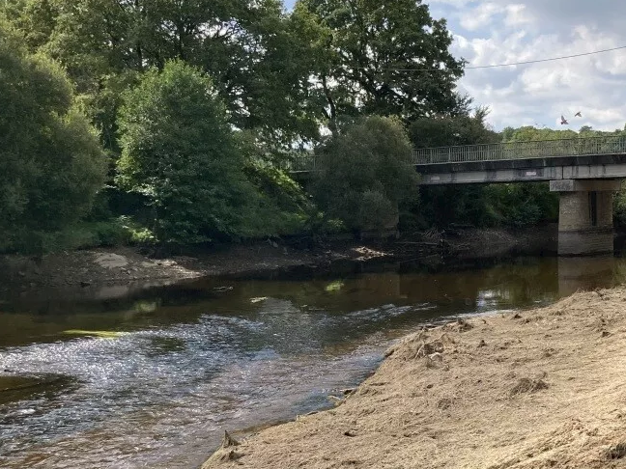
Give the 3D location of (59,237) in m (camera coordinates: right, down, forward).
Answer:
(-12.81, 0.23, 41.19)

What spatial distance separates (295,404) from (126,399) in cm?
369

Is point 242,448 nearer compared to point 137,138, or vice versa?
point 242,448

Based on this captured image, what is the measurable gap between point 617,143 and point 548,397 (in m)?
49.0

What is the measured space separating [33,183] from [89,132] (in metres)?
4.30

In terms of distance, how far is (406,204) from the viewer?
63.6 meters

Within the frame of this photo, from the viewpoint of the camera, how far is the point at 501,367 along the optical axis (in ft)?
49.2

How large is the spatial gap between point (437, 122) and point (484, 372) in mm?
55837

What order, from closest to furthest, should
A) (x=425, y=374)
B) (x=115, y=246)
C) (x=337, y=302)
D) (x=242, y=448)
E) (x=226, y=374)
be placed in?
(x=242, y=448) < (x=425, y=374) < (x=226, y=374) < (x=337, y=302) < (x=115, y=246)

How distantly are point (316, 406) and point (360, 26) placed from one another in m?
61.5

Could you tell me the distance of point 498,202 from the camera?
7492 cm

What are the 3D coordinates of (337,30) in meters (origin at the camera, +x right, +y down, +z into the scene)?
(2.27, -18.06, 72.93)

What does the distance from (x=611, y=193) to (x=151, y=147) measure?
3768 centimetres

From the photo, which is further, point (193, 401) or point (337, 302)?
point (337, 302)

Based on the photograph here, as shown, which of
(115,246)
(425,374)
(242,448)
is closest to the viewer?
(242,448)

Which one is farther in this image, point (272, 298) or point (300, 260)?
point (300, 260)

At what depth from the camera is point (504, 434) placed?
33.9 feet

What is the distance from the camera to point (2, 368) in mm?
20418

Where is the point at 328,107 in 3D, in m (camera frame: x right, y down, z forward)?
(1.48, -11.14, 71.99)

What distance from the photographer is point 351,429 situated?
1189cm

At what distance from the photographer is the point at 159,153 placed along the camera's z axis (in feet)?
157

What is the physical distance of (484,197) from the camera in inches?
2835

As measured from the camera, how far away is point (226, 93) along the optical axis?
57629 mm
